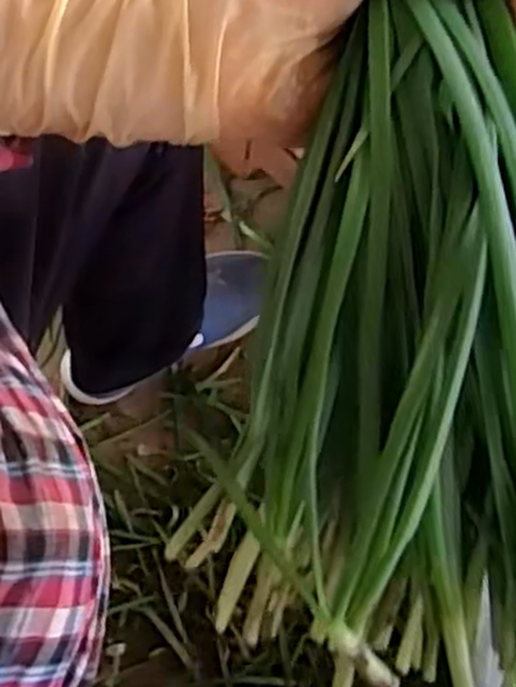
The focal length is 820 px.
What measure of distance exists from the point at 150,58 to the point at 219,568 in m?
0.631

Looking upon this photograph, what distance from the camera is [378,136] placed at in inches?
9.83

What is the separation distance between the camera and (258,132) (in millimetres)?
269

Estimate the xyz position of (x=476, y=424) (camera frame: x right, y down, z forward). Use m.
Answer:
(0.066, 0.023, 0.264)

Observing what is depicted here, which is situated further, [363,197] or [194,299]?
[194,299]

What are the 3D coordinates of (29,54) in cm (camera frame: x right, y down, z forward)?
(-7.6, -9.7, 26.1)

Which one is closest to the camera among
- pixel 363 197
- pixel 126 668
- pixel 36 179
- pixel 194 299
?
pixel 363 197

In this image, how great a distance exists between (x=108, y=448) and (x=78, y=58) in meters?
0.624

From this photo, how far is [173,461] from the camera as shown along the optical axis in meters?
0.836

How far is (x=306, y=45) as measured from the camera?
0.258m

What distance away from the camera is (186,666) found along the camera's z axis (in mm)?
793

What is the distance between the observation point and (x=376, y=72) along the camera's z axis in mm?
254

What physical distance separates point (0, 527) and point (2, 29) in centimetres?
19.9

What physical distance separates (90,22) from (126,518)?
0.636 meters

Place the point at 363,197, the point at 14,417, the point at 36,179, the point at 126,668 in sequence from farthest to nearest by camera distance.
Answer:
the point at 126,668, the point at 36,179, the point at 14,417, the point at 363,197

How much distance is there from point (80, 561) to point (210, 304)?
469 mm

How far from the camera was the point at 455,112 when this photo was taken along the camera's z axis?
0.251 meters

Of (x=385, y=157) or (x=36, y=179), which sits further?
(x=36, y=179)

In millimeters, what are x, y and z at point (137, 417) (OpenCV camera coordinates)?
(-125, 73, 852)

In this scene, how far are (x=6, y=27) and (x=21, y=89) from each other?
0.021m

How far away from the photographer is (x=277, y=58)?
0.256 metres

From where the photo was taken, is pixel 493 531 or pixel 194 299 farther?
pixel 194 299

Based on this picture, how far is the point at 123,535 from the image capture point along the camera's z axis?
32.37 inches
